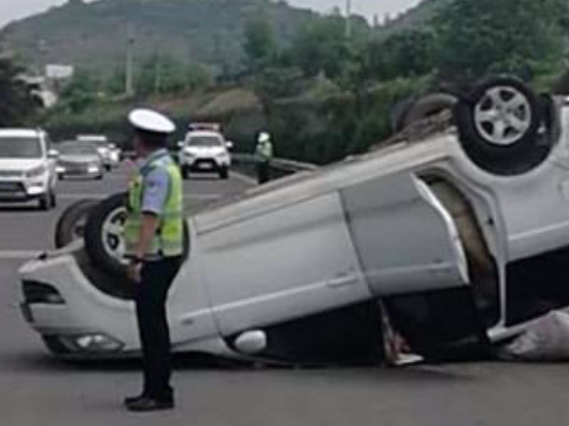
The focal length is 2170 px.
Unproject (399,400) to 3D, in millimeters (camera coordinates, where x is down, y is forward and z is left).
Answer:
(1169, 13518, -714)

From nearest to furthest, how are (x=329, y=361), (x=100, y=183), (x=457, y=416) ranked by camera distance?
(x=457, y=416), (x=329, y=361), (x=100, y=183)

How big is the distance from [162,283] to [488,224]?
2.76m

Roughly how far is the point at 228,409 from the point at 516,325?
9.77 feet

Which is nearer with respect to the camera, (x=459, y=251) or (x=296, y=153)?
(x=459, y=251)

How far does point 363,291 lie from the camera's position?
48.2ft

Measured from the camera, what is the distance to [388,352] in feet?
49.6

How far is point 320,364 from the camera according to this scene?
15145 mm

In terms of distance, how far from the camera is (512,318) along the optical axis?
601 inches

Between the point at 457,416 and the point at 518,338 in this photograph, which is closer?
the point at 457,416

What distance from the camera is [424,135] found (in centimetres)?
1544

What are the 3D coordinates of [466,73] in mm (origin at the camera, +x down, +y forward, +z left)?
(-3372, 52428, -4401)

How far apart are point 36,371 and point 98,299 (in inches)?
29.4

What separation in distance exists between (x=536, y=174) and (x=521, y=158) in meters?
0.15

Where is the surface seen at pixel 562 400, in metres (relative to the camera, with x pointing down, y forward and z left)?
(1.17, 13.47, -1.73)

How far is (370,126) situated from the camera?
49.1m

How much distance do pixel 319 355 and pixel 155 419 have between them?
8.95ft

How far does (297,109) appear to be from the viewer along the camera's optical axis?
79.6 meters

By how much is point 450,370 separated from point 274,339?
4.06ft

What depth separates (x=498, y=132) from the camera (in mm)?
14976

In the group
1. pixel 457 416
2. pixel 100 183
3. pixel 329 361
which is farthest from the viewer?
pixel 100 183

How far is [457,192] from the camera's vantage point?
15.0 m
